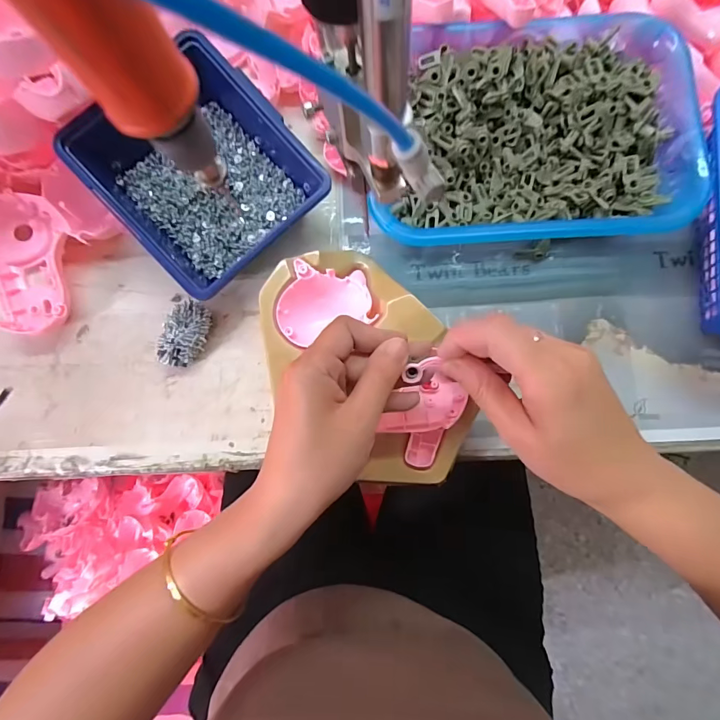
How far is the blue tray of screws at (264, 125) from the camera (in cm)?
34.6
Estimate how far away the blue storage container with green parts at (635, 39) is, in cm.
34.4
